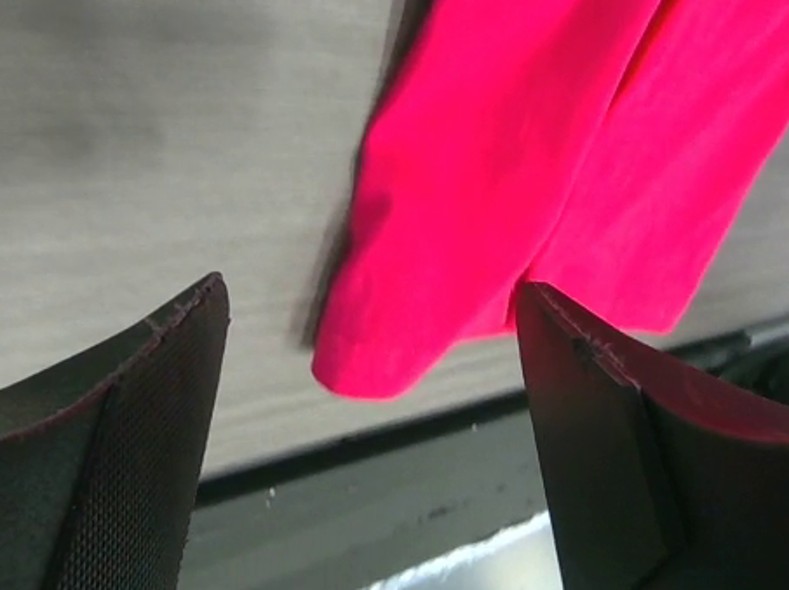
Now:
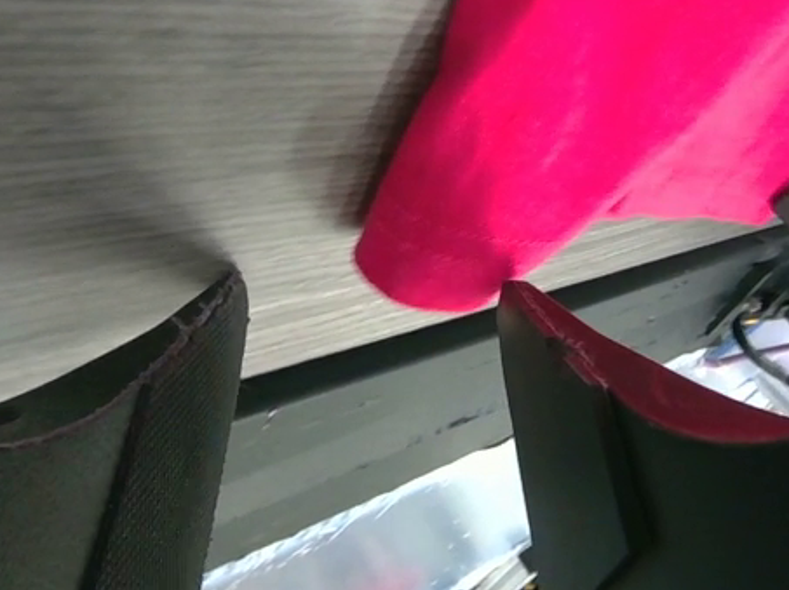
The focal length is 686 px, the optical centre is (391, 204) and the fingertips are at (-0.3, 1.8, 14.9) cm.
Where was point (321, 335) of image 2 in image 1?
[302, 426]
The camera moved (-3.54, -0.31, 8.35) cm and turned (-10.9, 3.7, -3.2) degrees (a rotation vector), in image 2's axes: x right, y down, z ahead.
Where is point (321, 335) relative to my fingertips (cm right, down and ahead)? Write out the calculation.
In image 1: (302, 426)
Lens distortion: small
With the camera's turn undone = (302, 426) rotated by (10.9, -3.7, 3.2) degrees = (253, 284)
Parallax in x = 253 - 321 = -68 px
Pixels from centre = 253 - 391 = -138 px
Depth = (focal length × move right - pixels from centre × move ahead) / parallax = (686 × (-3.54) - (-138) × 8.35) / (-68) = (-2428.44 - (-1152.3)) / (-68) = -1276.14 / (-68) = 18.8 cm
Right of the camera = (x - centre x) × depth / focal length = (321 - 391) × 18.8 / 686 = -1.9 cm
Down from the camera = (y - centre y) × depth / focal length = (335 - 204) × 18.8 / 686 = 3.6 cm
Offset = (right, down, depth) - fingertips = (-1.9, 3.6, 18.8) - (-0.3, 1.8, 14.9) = (-1.6, 1.8, 3.9) cm
Would the fingertips close on that exact spot? no
